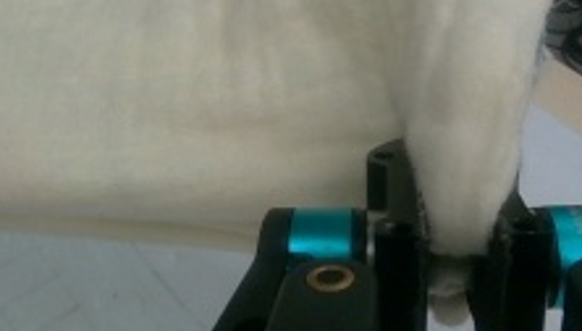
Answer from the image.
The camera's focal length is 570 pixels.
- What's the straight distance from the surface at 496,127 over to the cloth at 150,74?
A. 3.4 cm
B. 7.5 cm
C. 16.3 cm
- B
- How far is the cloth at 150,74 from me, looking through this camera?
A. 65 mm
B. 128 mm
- B
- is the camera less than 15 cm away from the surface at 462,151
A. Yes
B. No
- A
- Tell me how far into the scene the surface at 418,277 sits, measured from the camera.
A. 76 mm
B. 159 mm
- A
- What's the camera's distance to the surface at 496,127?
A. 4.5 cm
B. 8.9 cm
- B
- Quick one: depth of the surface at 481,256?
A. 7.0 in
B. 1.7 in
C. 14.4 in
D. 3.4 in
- D
